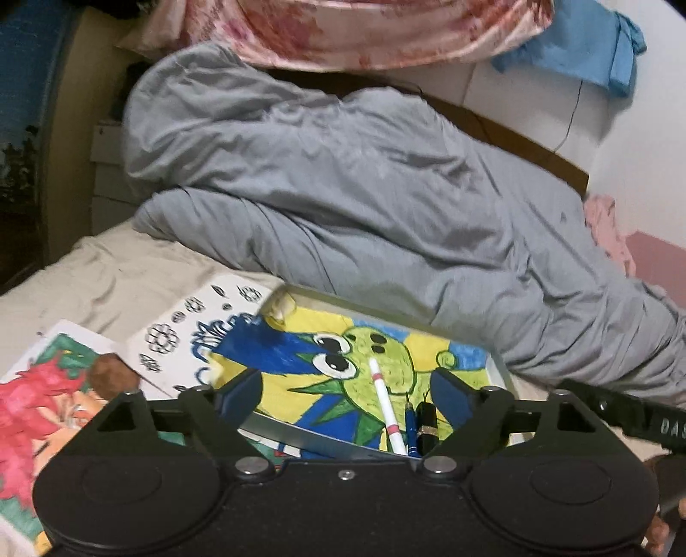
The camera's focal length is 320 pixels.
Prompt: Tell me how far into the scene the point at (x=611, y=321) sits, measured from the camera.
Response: Approximately 419 mm.

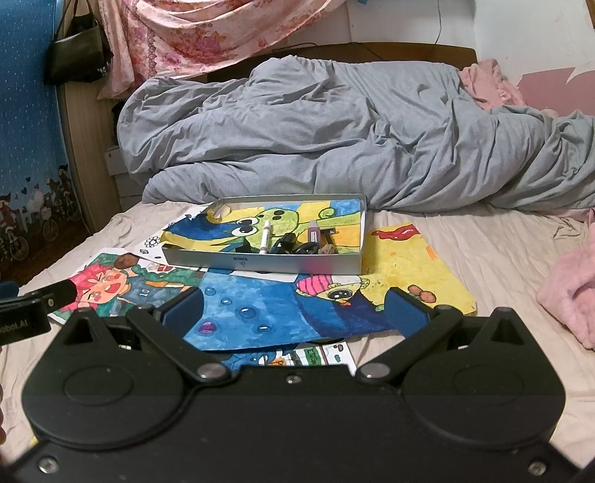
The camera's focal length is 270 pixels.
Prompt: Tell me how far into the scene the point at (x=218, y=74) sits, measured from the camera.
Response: Approximately 1181 mm.

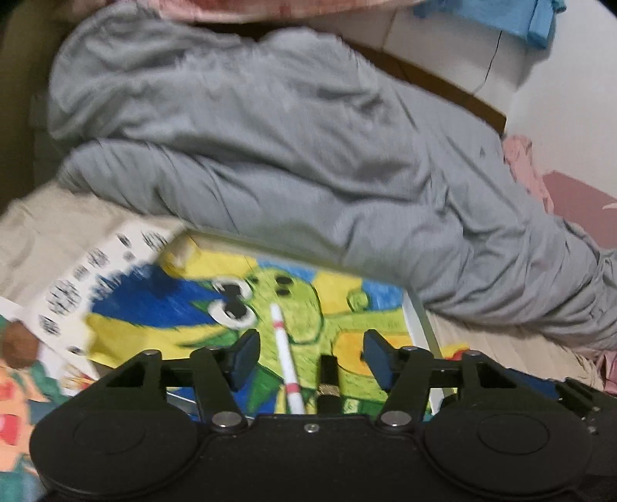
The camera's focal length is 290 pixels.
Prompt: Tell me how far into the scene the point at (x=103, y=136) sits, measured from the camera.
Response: Approximately 414 mm.

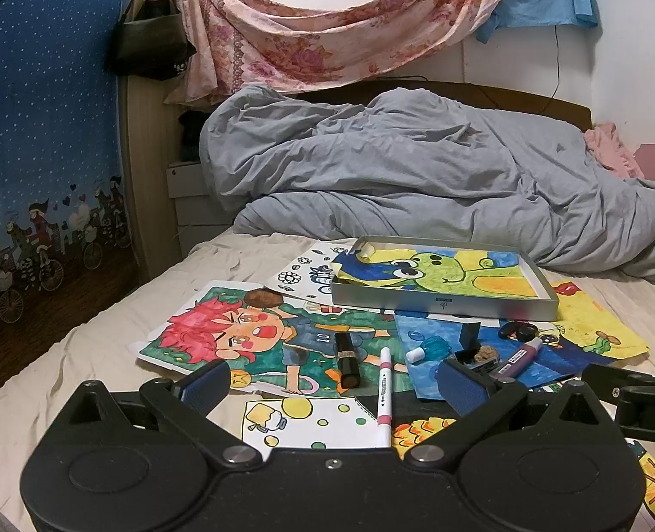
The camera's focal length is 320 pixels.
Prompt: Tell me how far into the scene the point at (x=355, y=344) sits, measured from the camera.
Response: Approximately 390 mm.

